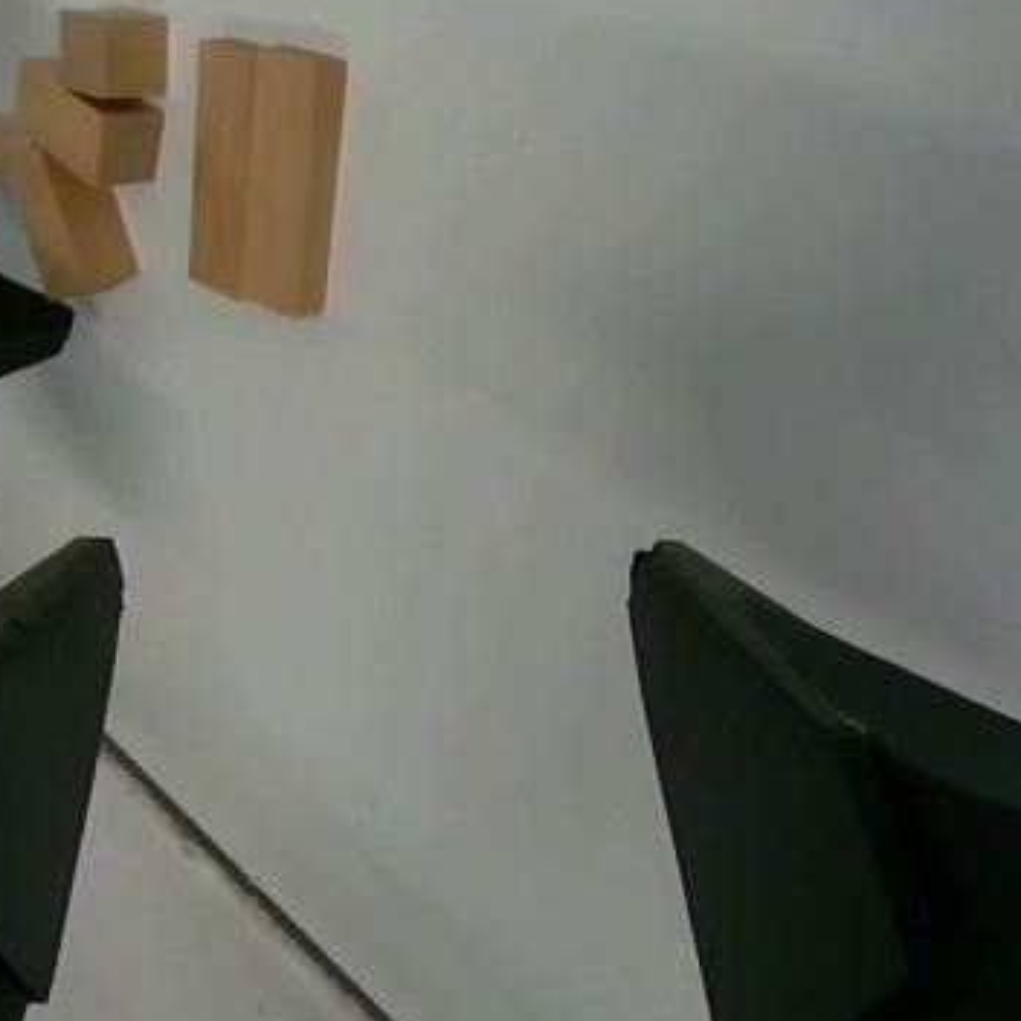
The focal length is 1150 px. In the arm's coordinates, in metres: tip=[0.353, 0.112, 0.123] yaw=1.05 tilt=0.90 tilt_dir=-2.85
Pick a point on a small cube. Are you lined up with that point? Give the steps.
Small cube: at (114, 50)
Where the gripper would land, going straight down: (810, 362)
Offset right in the image ≈ -0.216 m
Offset up in the image ≈ 0.066 m
Image right, in the arm's axes = (cos(yaw), sin(yaw)) = (cos(1.05), sin(1.05)) = (0.498, 0.867)
Image up, in the arm's axes = (-sin(yaw), cos(yaw)) = (-0.867, 0.498)
Move = offset right × image right + offset up × image up = -0.216 × (0.498, 0.867) + 0.066 × (-0.867, 0.498) = (-0.165, -0.154) m
Target = tip + move = (0.353, 0.112) + (-0.165, -0.154) = (0.188, -0.042) m
Distance to move = √((-0.165)² + (-0.154)²) = 0.226 m
Lined up (within 0.02 m)? 0.226 ≥ 0.02, so no
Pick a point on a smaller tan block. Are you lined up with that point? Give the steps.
Smaller tan block: at (73, 224)
Where the gripper would land, going straight down: (810, 362)
Offset right in the image ≈ -0.252 m
Offset up in the image ≈ 0.009 m
Image right, in the arm's axes = (cos(yaw), sin(yaw)) = (cos(1.05), sin(1.05)) = (0.498, 0.867)
Image up, in the arm's axes = (-sin(yaw), cos(yaw)) = (-0.867, 0.498)
Move = offset right × image right + offset up × image up = -0.252 × (0.498, 0.867) + 0.009 × (-0.867, 0.498) = (-0.133, -0.214) m
Target = tip + move = (0.353, 0.112) + (-0.133, -0.214) = (0.220, -0.102) m
Distance to move = √((-0.133)² + (-0.214)²) = 0.252 m
Lined up (within 0.02 m)? 0.252 ≥ 0.02, so no
